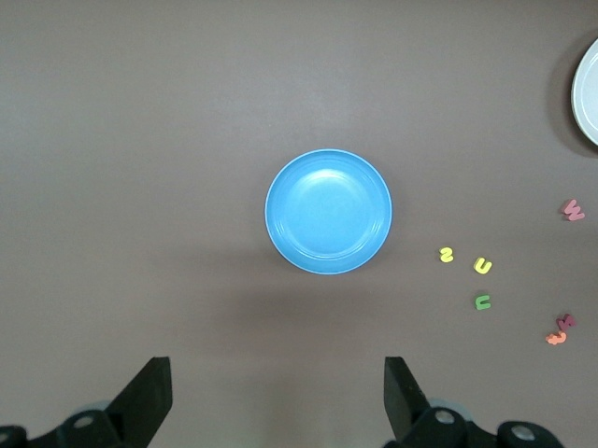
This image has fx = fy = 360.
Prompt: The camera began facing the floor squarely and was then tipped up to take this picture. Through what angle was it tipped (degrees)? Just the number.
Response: 8

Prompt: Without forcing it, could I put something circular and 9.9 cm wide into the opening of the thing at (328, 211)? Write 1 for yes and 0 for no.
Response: 1

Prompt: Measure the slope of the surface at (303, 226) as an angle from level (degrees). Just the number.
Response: 1

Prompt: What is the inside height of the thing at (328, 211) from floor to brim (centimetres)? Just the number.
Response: 1.7

